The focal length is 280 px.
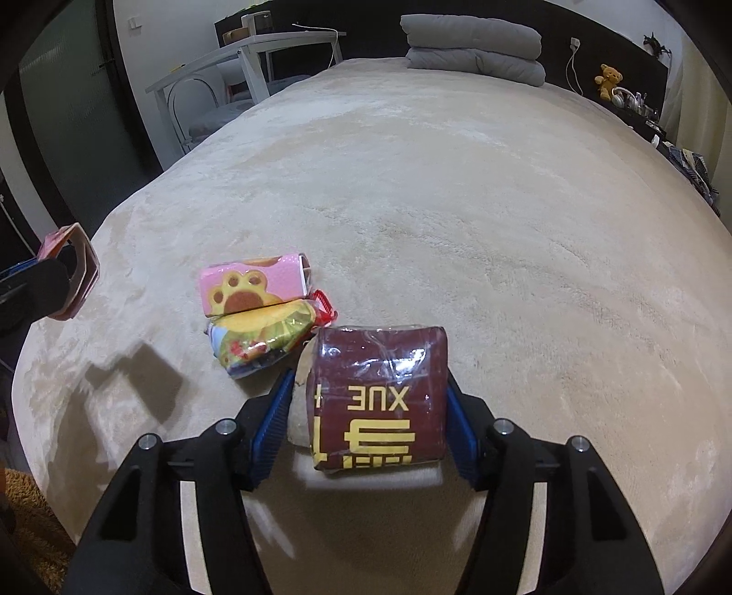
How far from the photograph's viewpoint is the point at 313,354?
104mm

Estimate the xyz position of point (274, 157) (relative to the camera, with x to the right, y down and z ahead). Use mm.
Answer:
(-102, -170, 283)

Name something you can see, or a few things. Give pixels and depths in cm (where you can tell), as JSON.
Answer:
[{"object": "colourful foil wrapper", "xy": [263, 340], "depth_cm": 11.9}, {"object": "red wrapper", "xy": [325, 311]}, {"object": "beige plush bed cover", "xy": [457, 205], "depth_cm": 19.7}, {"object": "maroon wrapped packet marked XUE", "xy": [380, 396], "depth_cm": 9.4}]

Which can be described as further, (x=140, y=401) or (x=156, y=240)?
(x=156, y=240)

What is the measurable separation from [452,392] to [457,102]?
0.55 metres

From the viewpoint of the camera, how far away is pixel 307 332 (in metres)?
0.13

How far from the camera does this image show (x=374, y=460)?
9.0 cm

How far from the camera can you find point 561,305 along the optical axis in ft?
0.46

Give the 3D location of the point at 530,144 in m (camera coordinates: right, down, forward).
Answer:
(0.224, -0.213, 0.280)

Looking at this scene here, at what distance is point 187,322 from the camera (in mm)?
161

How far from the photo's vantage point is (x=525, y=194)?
205mm

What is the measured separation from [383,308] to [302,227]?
3.59 inches

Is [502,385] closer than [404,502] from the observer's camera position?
No

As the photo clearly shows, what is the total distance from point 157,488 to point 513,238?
22.5 cm

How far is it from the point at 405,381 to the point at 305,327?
54mm

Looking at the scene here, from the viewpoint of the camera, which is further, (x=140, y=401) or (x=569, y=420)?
(x=140, y=401)

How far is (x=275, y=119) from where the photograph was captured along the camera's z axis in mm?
409

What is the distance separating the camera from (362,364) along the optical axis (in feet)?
0.32
